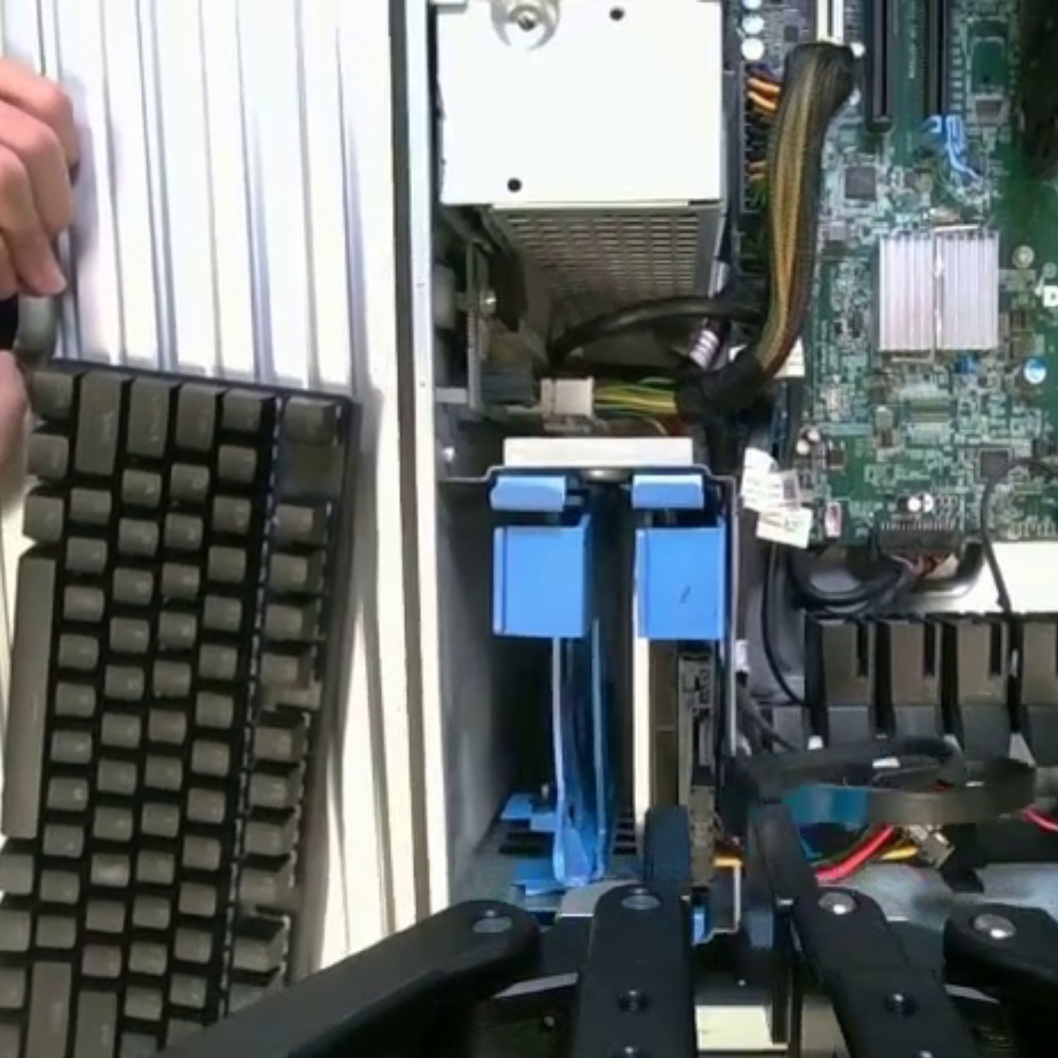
1. is the finned silver heatsink @ (935, 275) over 10 cm wide
no
2. How far is the keyboard @ (183, 572) away from the finned silver heatsink @ (935, 275)?
30.7 cm
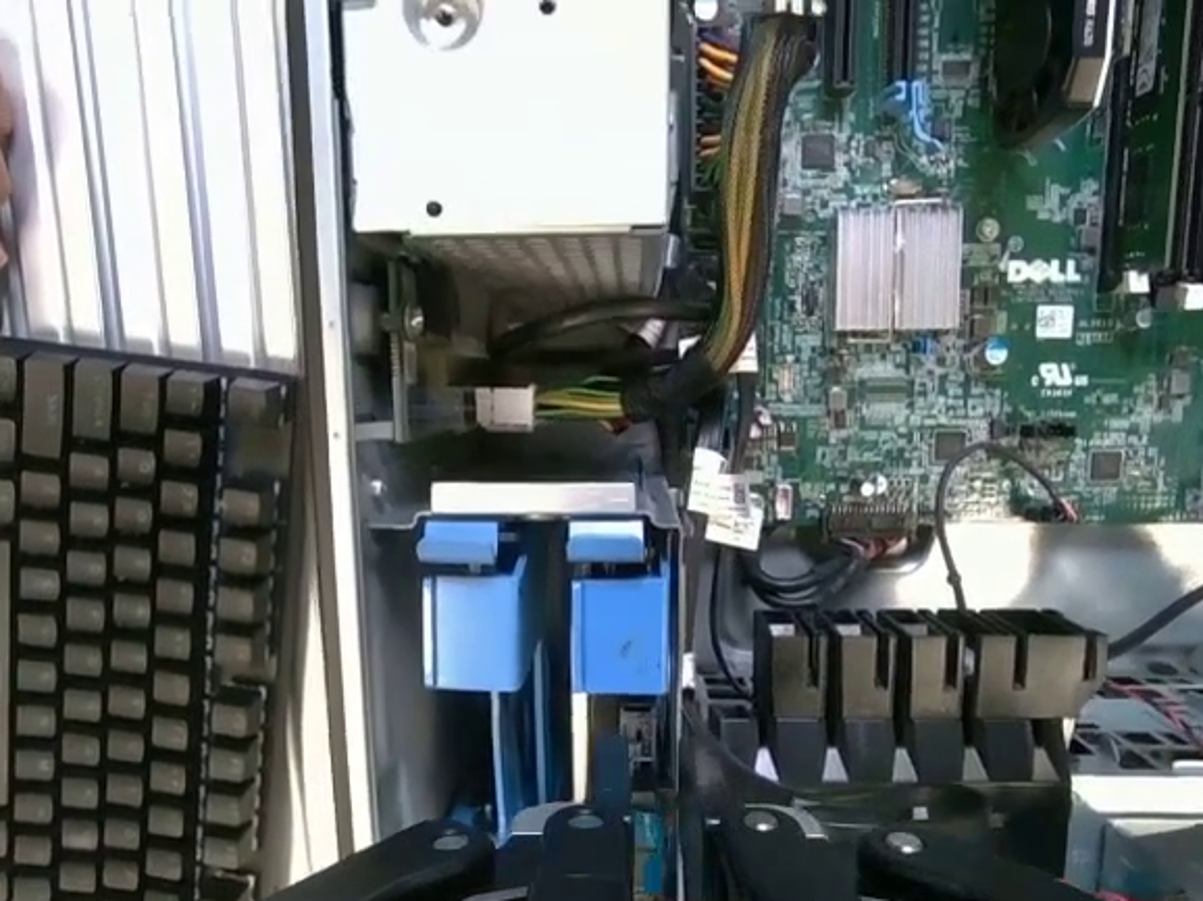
3. How far is the black keyboard @ (134, 483) away from the finned silver heatsink @ (898, 254)?
29.8 cm
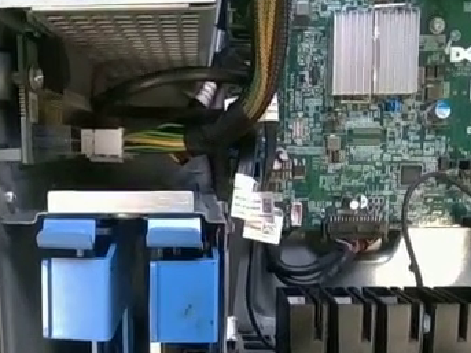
4. How far is the finned silver heatsink @ (374, 39) away from the motherboard @ (411, 80)?
2.9 cm
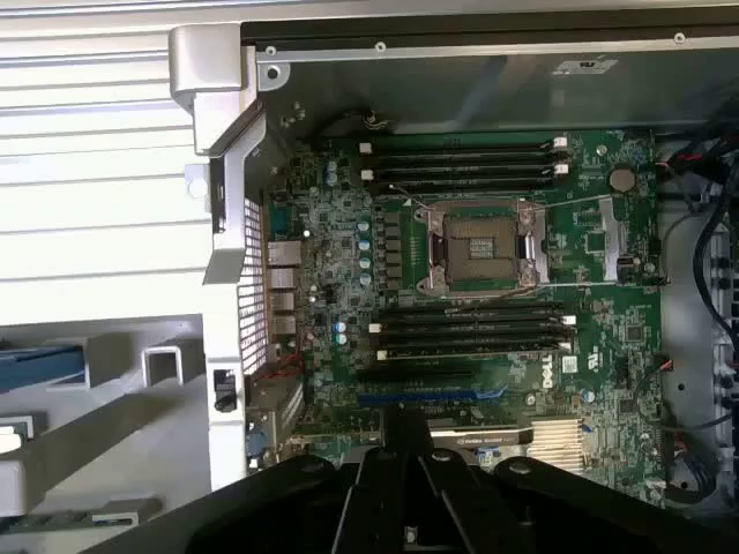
5. How far is the green motherboard @ (476, 283) away from the CPU socket @ (486, 253)?
2.5 cm
